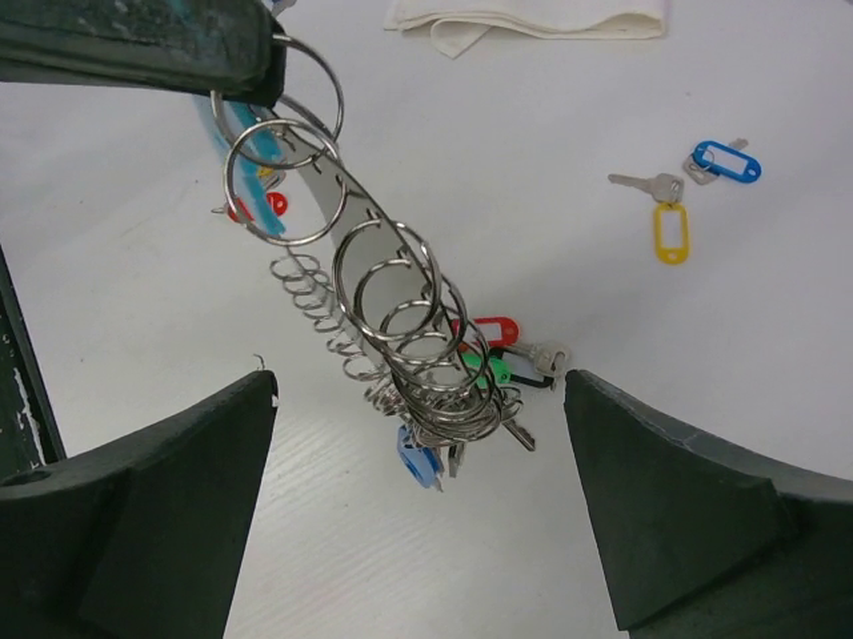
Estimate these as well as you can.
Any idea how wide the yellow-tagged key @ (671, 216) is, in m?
0.023 m.

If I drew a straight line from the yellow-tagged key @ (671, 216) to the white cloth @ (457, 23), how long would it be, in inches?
10.0 in.

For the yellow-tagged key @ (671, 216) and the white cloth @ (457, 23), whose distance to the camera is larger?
The white cloth.

